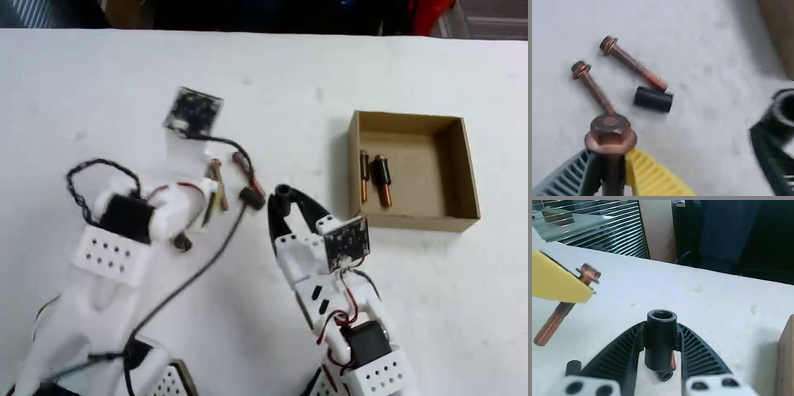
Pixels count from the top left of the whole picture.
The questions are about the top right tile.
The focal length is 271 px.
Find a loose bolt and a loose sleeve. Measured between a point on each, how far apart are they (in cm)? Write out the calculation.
Loose bolt: pixel (591, 83), depth ≈ 25.3 cm
Loose sleeve: pixel (653, 98), depth ≈ 24.1 cm
Difference across the image ≈ 5.9 cm
Depth difference = 25.3 − 24.1 = 1.2 cm
Distance = √(difference across the image² + depth difference²) = √(5.9² + 1.2²) = 6.0 cm
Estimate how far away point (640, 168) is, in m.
0.107
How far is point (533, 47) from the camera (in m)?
0.266
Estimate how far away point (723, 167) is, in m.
0.238
